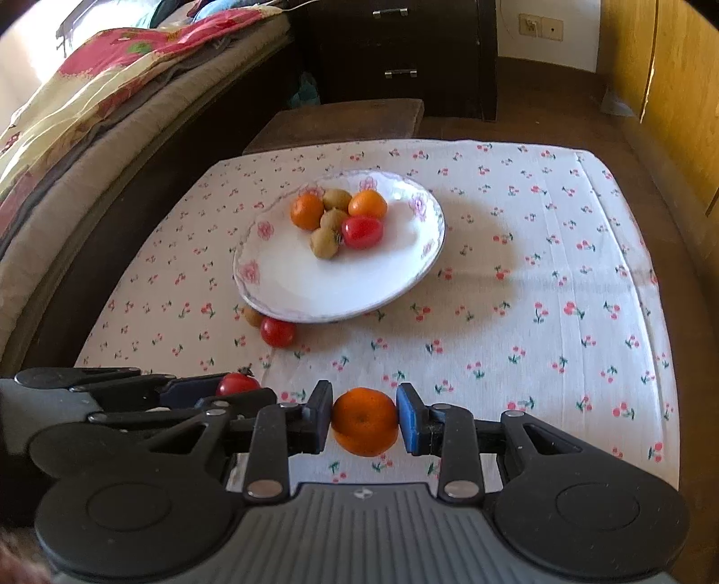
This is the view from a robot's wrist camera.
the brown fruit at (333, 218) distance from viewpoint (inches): 11.5
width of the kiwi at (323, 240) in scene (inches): 1.0
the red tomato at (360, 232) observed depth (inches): 10.9
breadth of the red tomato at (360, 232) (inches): 1.4
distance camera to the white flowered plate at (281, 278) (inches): 11.4
